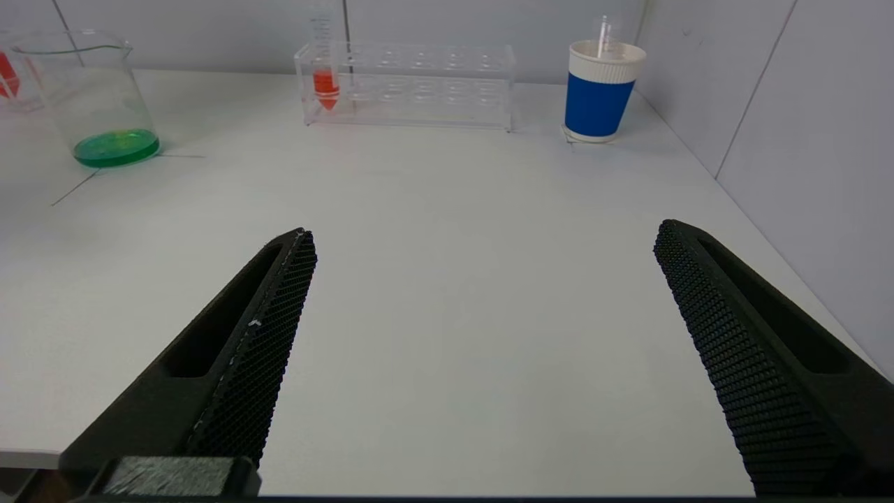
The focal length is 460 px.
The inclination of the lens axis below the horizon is 38°.
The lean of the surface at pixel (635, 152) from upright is 90°.
